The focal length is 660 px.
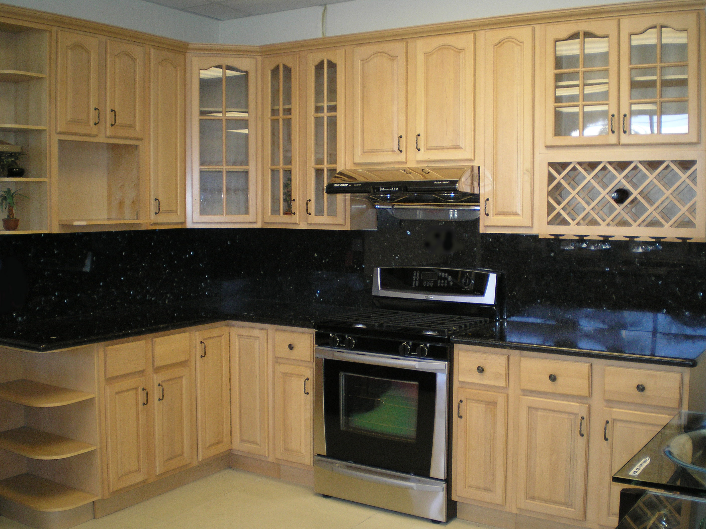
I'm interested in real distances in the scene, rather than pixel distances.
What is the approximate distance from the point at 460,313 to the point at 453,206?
0.59 metres

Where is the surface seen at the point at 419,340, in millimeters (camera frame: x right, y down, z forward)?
(314, 358, 3100)

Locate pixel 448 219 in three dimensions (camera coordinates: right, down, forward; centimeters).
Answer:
(53, -25, 365)

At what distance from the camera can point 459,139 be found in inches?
131

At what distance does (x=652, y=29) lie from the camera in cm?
292

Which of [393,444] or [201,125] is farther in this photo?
[201,125]

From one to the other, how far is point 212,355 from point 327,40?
1863 millimetres

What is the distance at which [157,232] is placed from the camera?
4043mm

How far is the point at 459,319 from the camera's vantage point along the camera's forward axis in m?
3.43

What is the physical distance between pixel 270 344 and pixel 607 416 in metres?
1.76

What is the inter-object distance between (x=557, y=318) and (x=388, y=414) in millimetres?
1001

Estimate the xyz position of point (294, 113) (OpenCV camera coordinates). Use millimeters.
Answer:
(-333, -867, 3768)

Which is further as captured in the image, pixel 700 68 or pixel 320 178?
pixel 320 178

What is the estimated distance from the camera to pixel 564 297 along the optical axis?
11.0 feet

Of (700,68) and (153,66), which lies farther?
(153,66)

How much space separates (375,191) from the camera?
3.32m

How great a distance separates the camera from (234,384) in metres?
3.74

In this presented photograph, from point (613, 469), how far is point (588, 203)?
1203 millimetres

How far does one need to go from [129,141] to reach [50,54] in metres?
0.57

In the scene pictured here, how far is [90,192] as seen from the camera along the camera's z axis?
3.61m

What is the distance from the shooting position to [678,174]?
9.48ft
